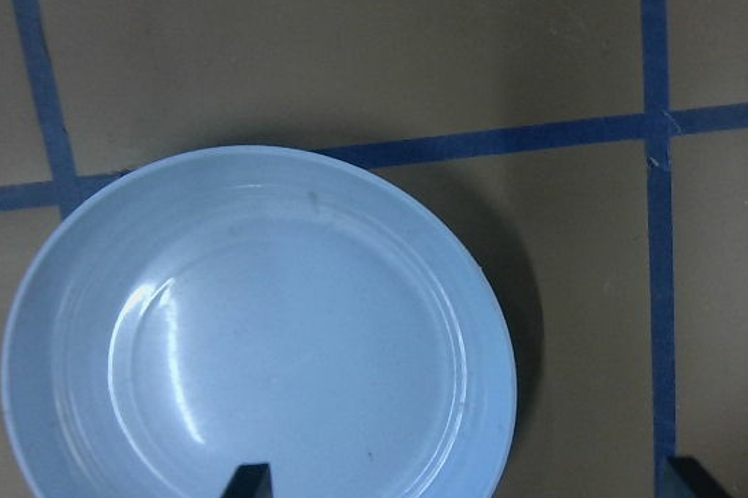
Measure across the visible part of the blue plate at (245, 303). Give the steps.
Real span: about 19.9 cm
Opposite edges: (3, 359), (513, 359)
Span in the image = 513 - 3 = 510 px
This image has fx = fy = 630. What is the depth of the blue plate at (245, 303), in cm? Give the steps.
Depth = focal length * real span / span in the image = 630 * 19.9 / 510 = 24.6 cm
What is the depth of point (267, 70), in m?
0.248
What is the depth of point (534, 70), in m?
0.249
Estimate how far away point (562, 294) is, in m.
0.266
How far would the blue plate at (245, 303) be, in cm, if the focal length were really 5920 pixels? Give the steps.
Depth = focal length * real span / span in the image = 5920 * 19.9 / 510 = 231.0 cm
